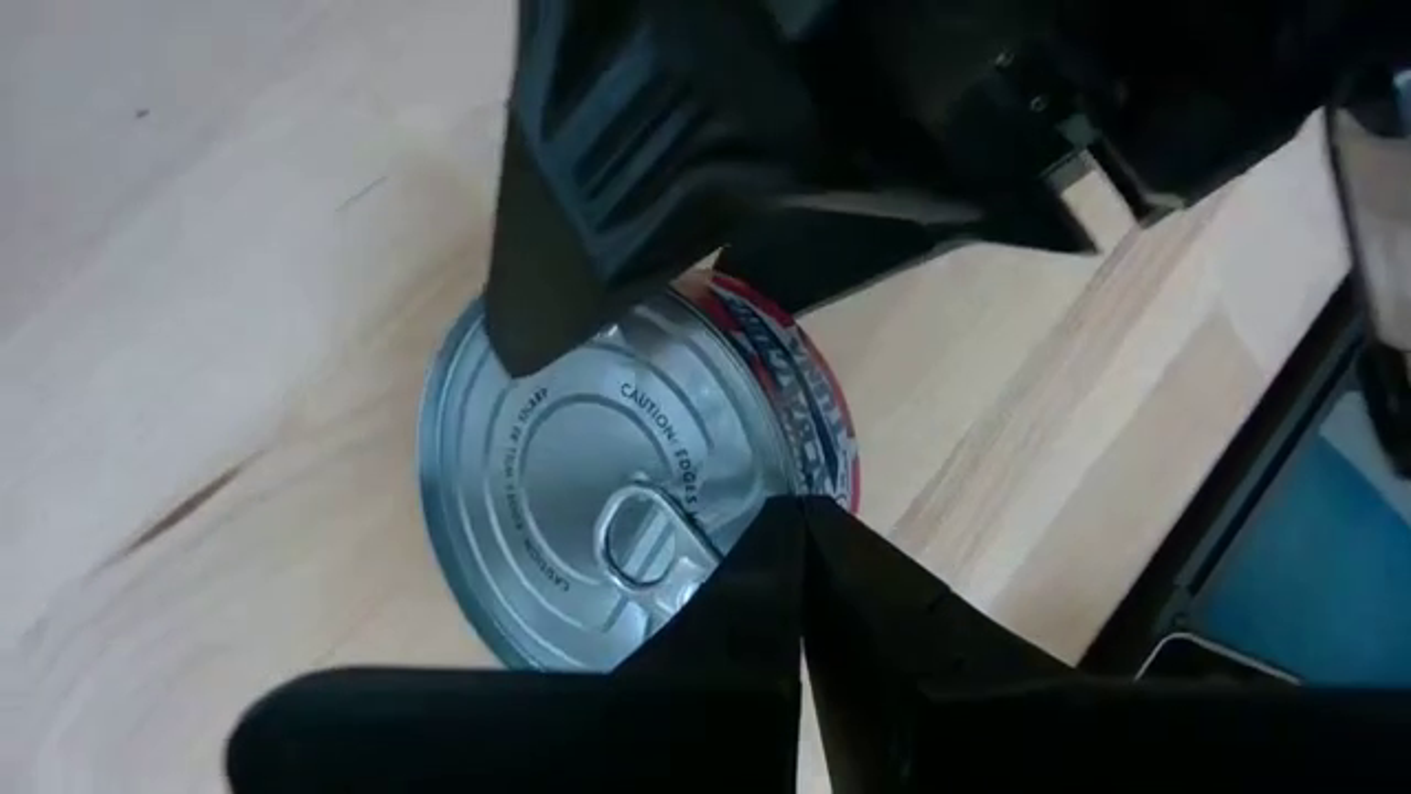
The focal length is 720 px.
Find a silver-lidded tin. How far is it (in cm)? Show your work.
Position in the image: (605, 464)
Opposite edges: (438, 554), (792, 322)
Size in the image = √((792 − 438)² + (554 − 322)²) = 423 px
True size ≈ 7.7 cm
Distance from the camera = focal length × true size / size in the image = 720 × 7.7 / 423 = 13.1 cm
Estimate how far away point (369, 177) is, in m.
0.160
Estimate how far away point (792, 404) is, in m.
0.116
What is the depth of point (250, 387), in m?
0.155
